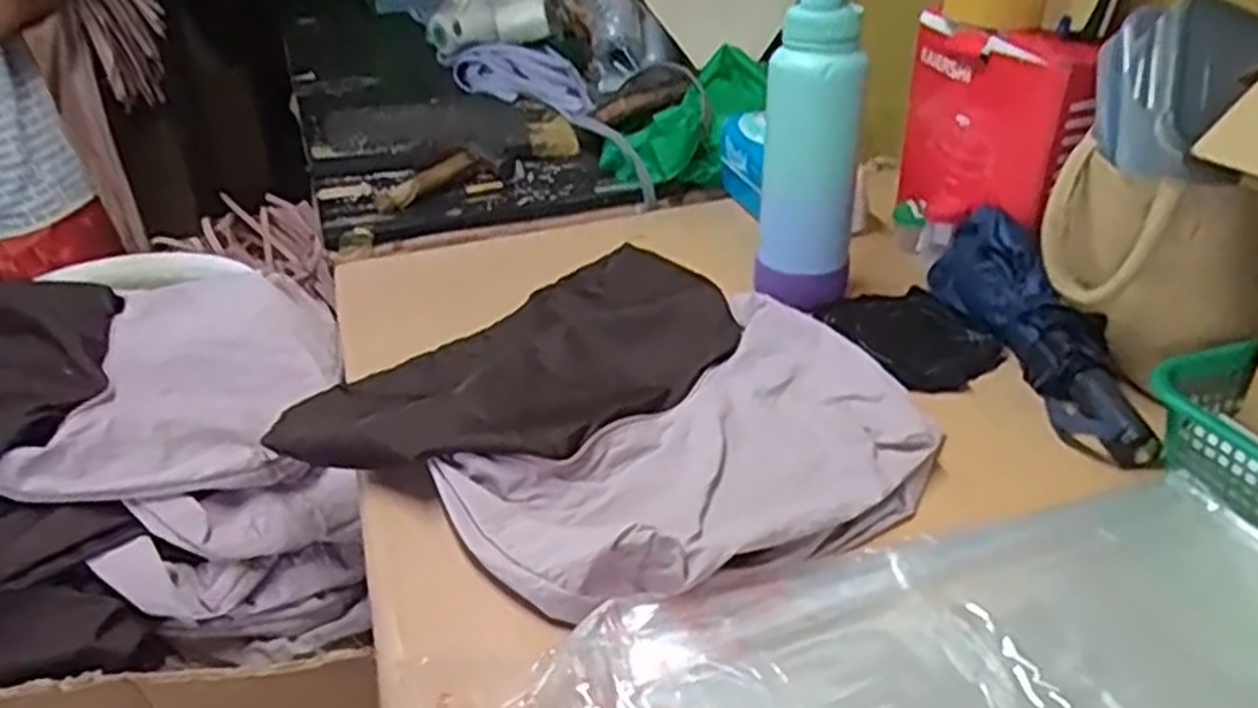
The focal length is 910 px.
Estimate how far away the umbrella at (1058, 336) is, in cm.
79.0
